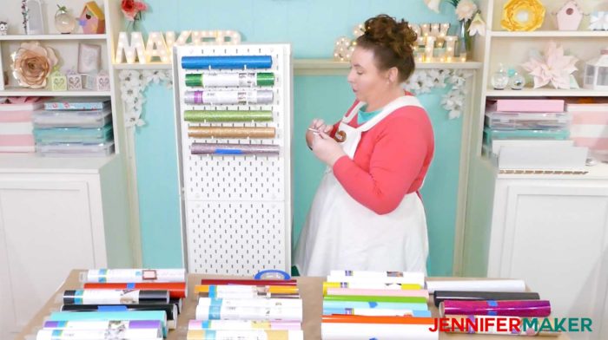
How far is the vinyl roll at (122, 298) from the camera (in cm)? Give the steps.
Endpoints: (62, 296), (169, 296)
Actual size ≈ 24.3 cm
Size in pixels = 169 − 62 = 107 px
Focal length ≈ 580 px
Distance from the camera = focal length × actual size ÷ size in pixels = 580 × 24.3 ÷ 107 = 131.7 cm
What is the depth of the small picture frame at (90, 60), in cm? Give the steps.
Endpoints: (89, 44), (89, 74)
Actual size ≈ 14.9 cm
Size in pixels = 74 − 44 = 30 px
Distance from the camera = focal length × actual size ÷ size in pixels = 580 × 14.9 ÷ 30 = 288.1 cm
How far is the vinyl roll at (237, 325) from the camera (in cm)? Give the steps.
Endpoints: (188, 324), (301, 324)
Actual size ≈ 23.7 cm
Size in pixels = 301 − 188 = 113 px
Distance from the camera = focal length × actual size ÷ size in pixels = 580 × 23.7 ÷ 113 = 121.6 cm
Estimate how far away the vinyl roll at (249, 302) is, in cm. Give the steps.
Endpoints: (198, 302), (302, 302)
Actual size ≈ 23.1 cm
Size in pixels = 302 − 198 = 104 px
Distance from the camera = focal length × actual size ÷ size in pixels = 580 × 23.1 ÷ 104 = 128.8 cm
